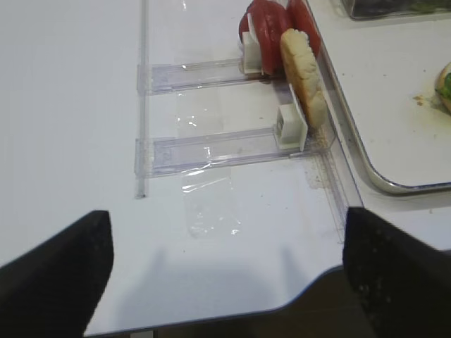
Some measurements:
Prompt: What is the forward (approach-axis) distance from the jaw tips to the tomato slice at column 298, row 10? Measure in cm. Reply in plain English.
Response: Ignoring sideways offset, the tomato slice at column 298, row 10 is ahead of the fingertips along the gripper's axis by 26.1 cm.

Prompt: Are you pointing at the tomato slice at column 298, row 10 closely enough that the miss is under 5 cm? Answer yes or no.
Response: no

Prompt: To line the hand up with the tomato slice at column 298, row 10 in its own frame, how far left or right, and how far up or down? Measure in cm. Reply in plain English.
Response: The alignment correction needed for the tomato slice at column 298, row 10 in gripper coordinates is 7.2 cm to the right and 7.5 cm up.

